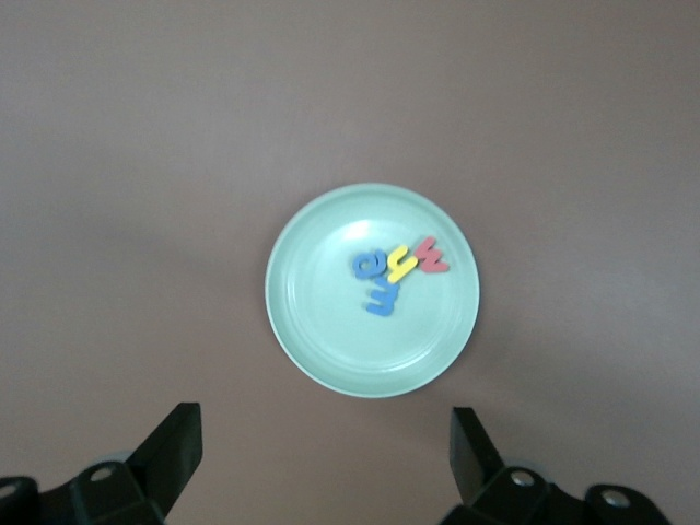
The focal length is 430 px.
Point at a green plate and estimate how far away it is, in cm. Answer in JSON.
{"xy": [358, 352], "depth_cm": 41.8}
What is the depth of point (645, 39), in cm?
38.0
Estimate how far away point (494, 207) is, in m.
0.403
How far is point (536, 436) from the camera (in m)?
0.413
